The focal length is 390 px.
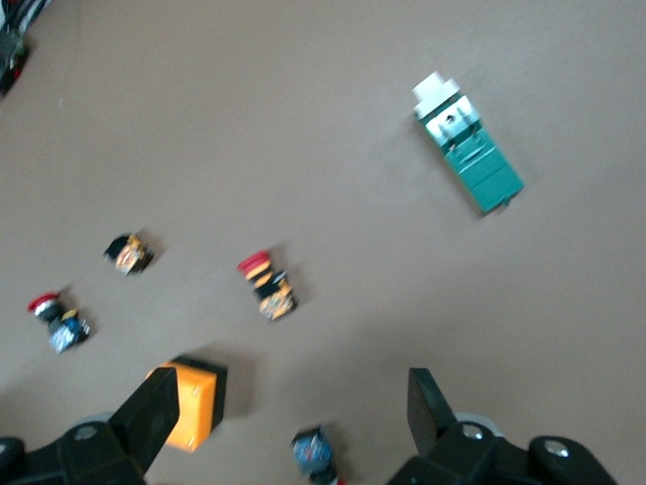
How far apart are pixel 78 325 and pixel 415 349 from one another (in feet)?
1.473

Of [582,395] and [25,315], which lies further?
[25,315]

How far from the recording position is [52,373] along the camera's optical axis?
1.851 ft

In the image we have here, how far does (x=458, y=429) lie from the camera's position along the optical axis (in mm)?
107

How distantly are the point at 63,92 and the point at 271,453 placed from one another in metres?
0.539

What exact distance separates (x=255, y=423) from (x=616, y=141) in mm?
498

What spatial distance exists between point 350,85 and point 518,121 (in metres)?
0.174

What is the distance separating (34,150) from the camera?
53.1 centimetres

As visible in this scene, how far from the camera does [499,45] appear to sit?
1.247 ft

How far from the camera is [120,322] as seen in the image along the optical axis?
525 mm

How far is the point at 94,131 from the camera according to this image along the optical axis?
0.504 metres

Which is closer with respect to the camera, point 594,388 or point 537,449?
point 537,449

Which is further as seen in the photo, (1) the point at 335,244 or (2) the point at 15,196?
(2) the point at 15,196

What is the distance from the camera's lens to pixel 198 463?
0.517m

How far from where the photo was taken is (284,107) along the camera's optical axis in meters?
0.439

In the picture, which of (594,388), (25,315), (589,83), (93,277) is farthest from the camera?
(25,315)

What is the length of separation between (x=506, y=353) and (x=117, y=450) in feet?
1.305

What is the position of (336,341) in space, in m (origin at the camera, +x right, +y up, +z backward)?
(0.012, -0.108, -0.452)

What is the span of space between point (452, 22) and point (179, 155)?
0.338 meters

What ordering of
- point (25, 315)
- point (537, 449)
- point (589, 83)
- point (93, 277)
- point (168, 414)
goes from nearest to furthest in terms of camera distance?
point (537, 449) < point (168, 414) < point (589, 83) < point (93, 277) < point (25, 315)

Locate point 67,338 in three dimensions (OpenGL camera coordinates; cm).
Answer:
(-34.5, -12.3, -51.6)

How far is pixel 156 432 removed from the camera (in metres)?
0.130

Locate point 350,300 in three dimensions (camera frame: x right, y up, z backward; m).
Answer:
(0.028, -0.061, -0.443)
